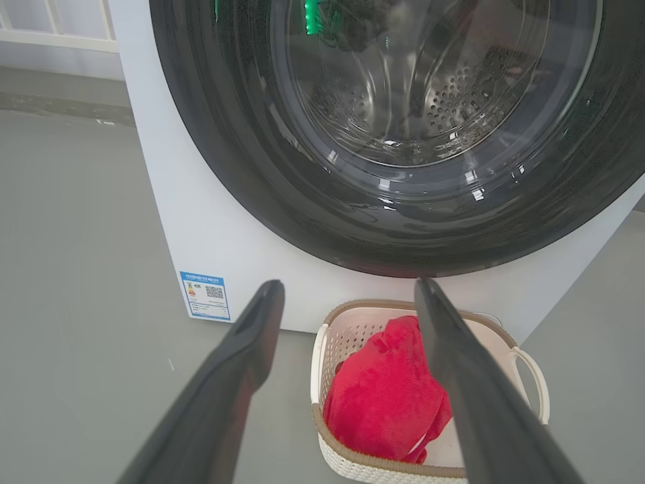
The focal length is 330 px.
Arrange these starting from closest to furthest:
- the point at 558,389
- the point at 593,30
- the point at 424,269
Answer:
the point at 593,30 → the point at 424,269 → the point at 558,389

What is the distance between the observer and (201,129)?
12.69 inches

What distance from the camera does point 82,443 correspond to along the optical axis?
1.418 ft

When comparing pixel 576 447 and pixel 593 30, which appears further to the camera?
pixel 576 447

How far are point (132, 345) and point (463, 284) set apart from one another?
21.24 inches

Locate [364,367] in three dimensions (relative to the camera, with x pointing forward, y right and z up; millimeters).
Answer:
(397, 53, -157)

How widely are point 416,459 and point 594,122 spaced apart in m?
0.441

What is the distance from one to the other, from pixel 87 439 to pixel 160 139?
0.412 m

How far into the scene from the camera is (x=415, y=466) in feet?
1.113

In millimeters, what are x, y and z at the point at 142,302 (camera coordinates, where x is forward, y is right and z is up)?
(603, -325, -109)

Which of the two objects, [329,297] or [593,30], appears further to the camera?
[329,297]

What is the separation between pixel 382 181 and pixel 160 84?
25.8cm

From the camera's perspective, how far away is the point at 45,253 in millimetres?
649

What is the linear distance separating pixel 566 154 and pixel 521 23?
0.145 metres

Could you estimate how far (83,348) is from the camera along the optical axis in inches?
20.71

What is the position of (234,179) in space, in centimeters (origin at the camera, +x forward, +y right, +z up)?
(36.6, -9.6, 6.8)

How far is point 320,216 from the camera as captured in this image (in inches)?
15.88

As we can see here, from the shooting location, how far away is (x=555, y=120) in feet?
1.092

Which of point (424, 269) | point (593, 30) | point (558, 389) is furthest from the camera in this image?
point (558, 389)

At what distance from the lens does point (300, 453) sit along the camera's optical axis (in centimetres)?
45.6

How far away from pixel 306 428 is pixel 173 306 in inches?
12.71

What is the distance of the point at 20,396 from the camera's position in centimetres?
46.1

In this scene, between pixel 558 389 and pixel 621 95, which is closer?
pixel 621 95
